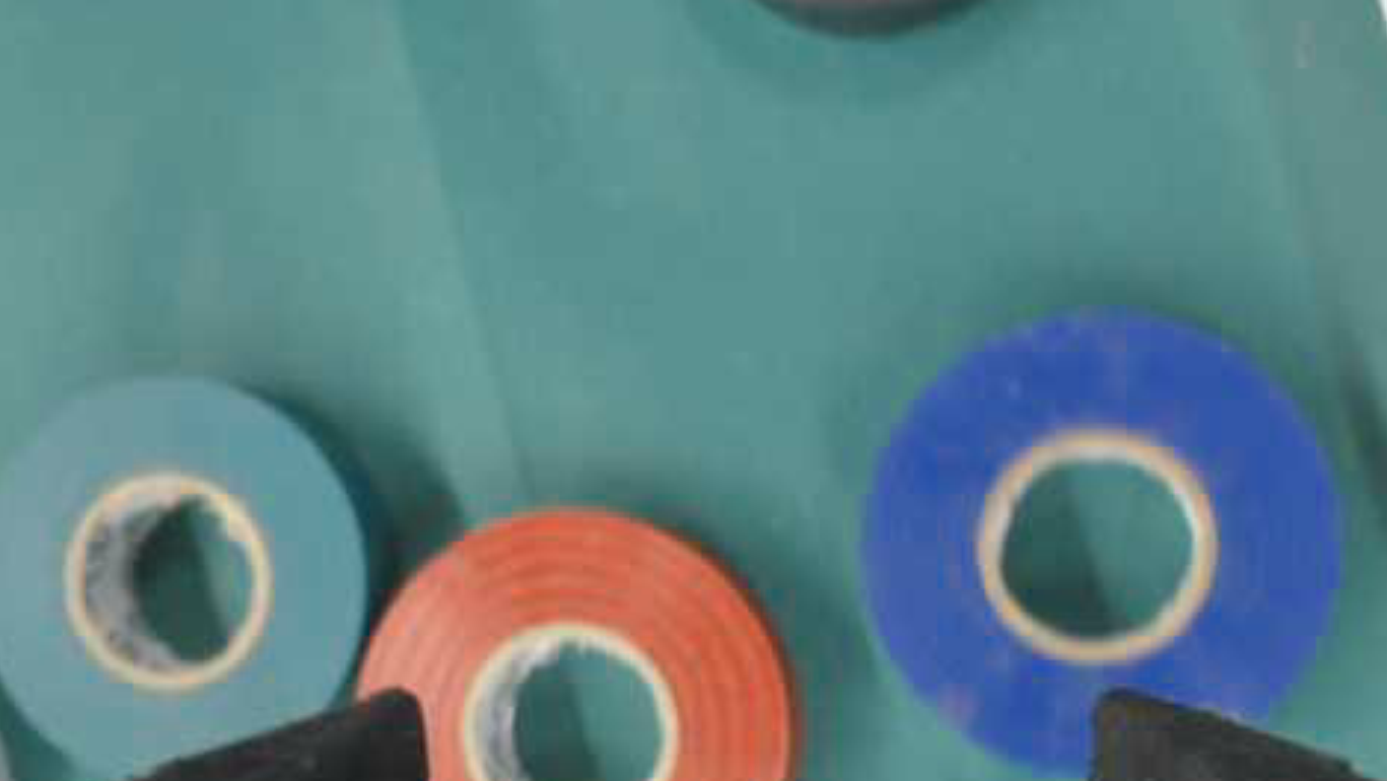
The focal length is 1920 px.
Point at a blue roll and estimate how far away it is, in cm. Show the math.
Pixel: (1101, 386)
Edges: (873, 605), (1325, 465)
Size in the image = sqrt((1325 - 873)^2 + (605 - 465)^2) = 473 px
True size: about 7.3 cm
Depth = focal length * true size / size in the image = 1920 * 7.3 / 473 = 29.6 cm
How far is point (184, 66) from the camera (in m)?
0.333
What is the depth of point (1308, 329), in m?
0.307
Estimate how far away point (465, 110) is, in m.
0.326
